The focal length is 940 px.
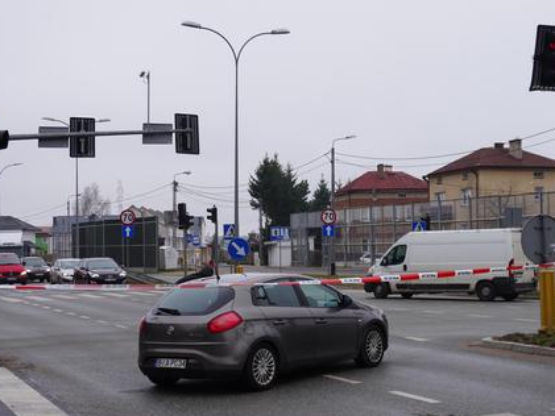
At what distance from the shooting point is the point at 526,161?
78740 mm

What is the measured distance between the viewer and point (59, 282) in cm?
4918

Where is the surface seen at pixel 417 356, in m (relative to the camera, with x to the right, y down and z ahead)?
(2.22, 2.35, 14.92)

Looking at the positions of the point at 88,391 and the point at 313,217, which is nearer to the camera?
the point at 88,391

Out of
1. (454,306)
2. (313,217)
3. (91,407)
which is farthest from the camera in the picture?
(313,217)

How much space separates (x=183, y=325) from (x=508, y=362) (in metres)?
5.20

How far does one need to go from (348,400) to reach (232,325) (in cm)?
166

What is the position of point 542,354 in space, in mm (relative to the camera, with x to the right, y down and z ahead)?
(4075, 2263, 14524)

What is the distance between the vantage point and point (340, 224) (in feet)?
197

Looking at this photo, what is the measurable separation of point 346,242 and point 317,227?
1208cm

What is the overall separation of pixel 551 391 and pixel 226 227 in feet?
102

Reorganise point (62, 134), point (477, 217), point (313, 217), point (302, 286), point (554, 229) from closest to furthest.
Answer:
point (302, 286)
point (554, 229)
point (62, 134)
point (477, 217)
point (313, 217)

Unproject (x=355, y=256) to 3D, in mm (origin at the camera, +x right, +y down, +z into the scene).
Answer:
(4925, 3053, 59587)

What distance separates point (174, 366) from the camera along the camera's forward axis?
1147 centimetres

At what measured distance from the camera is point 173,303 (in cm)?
1189

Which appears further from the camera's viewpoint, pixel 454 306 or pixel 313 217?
pixel 313 217

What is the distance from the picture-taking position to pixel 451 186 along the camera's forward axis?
7969cm

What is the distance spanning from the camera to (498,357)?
14.5m

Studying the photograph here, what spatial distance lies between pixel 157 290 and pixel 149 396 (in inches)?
1054

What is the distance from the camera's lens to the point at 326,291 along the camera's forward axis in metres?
13.2

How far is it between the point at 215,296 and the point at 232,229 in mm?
28710

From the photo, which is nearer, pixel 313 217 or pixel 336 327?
pixel 336 327

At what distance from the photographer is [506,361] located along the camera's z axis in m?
14.0
